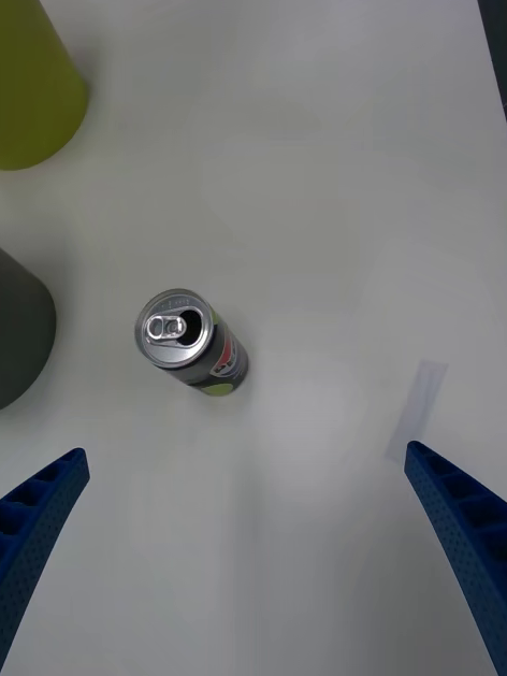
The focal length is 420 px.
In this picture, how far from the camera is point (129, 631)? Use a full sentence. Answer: By my estimate, point (129, 631) is 312 mm from the camera.
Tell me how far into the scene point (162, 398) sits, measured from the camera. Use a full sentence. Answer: Point (162, 398) appears at a camera distance of 360 mm.
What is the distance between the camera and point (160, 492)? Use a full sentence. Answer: Point (160, 492) sits 337 mm from the camera.
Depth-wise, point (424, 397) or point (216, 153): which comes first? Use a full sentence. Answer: In this photo, of point (424, 397) and point (216, 153), the one closer to the camera is point (424, 397).
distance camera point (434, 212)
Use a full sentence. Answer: The z-distance from the camera to point (434, 212) is 359 mm.
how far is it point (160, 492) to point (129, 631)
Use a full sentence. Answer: A string stretched from point (160, 492) to point (129, 631) would measure 100 mm.
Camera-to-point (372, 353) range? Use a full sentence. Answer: Point (372, 353) is at a depth of 335 mm.
